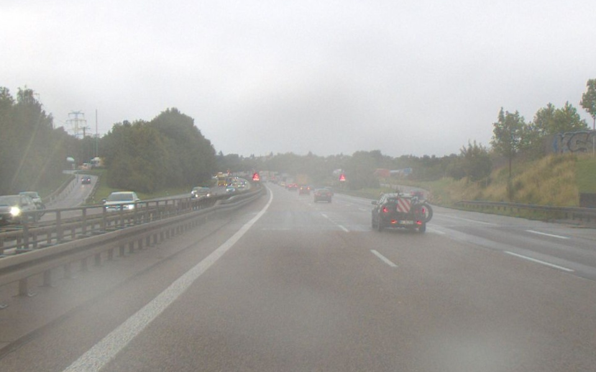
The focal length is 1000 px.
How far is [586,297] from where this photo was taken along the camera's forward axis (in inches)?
591

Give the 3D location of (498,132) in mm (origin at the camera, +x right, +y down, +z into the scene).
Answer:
(15812, -4013, 78685)

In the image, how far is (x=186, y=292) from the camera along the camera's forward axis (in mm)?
15173

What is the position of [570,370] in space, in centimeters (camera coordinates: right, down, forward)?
(238, 153, 871)

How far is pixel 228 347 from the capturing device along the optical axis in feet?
32.8

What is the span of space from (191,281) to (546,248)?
1409 centimetres

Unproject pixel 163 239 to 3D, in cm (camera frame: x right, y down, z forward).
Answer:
(-378, 144, 2825)

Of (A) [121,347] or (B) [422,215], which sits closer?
(A) [121,347]

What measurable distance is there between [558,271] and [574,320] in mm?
7385

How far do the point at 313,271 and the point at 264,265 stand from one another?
1345mm

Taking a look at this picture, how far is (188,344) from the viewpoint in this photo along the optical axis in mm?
10160

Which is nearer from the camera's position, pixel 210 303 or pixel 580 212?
pixel 210 303

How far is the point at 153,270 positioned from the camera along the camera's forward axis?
61.9ft

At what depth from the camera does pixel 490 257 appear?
23939 mm

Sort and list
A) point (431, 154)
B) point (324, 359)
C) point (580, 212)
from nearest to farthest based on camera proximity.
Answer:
point (324, 359)
point (431, 154)
point (580, 212)

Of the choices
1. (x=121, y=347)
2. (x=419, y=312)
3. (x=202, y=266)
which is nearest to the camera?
(x=121, y=347)

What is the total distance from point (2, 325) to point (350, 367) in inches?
164

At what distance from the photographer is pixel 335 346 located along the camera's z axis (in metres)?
9.98

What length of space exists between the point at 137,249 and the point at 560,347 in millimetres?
14829

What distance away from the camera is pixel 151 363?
9.03 m

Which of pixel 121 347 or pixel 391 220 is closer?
pixel 121 347

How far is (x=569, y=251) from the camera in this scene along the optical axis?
2650 centimetres

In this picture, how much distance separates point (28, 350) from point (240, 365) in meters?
2.22
